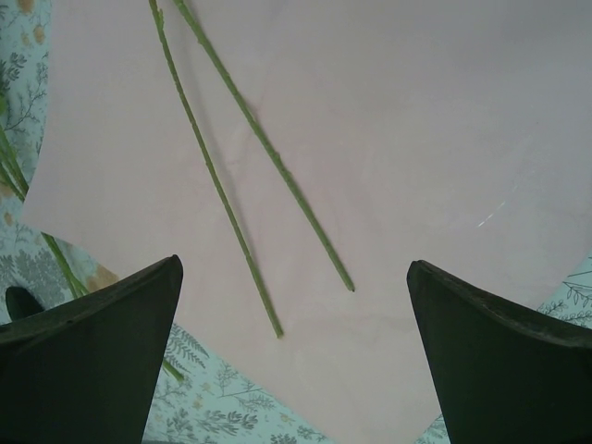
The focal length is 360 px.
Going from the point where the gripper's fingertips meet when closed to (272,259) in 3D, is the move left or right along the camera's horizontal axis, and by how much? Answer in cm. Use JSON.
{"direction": "left", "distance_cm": 2.2}

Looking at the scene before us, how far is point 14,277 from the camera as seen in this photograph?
583 mm

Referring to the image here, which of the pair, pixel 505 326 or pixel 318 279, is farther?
pixel 318 279

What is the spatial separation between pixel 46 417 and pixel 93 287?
47.8 cm

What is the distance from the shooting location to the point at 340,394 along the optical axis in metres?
0.353

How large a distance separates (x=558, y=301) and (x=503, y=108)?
0.136 m

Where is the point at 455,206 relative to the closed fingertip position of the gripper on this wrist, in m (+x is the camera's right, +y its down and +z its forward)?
(0.115, -0.029, 0.110)

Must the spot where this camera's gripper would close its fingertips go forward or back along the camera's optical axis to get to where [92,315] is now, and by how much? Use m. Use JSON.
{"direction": "back", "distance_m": 0.063}

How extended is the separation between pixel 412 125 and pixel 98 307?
23.0cm

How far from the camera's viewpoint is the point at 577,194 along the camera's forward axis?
8.88 inches

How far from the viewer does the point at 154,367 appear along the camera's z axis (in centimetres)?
12.2

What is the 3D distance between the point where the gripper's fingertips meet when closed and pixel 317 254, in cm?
17.3

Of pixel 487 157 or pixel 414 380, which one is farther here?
pixel 414 380

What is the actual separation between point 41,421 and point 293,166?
255 millimetres

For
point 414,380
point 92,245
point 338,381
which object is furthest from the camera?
point 92,245

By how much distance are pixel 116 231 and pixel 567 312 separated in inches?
17.63

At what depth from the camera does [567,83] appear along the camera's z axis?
0.213m

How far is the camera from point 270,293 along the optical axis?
35.7 centimetres

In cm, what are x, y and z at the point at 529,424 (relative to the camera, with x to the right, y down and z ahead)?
(4.7, 4.1, 7.3)

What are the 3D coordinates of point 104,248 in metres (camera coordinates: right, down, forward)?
(-0.242, 0.035, 0.454)

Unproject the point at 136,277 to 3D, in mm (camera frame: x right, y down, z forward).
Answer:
(-52, 18, 116)

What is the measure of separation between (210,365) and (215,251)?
152 millimetres

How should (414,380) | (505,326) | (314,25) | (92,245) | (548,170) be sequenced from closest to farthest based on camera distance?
(505,326) → (548,170) → (314,25) → (414,380) → (92,245)

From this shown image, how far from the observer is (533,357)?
0.231 ft

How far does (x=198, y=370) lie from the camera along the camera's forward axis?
44.1cm

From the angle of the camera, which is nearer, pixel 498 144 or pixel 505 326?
pixel 505 326

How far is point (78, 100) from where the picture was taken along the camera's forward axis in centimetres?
40.0
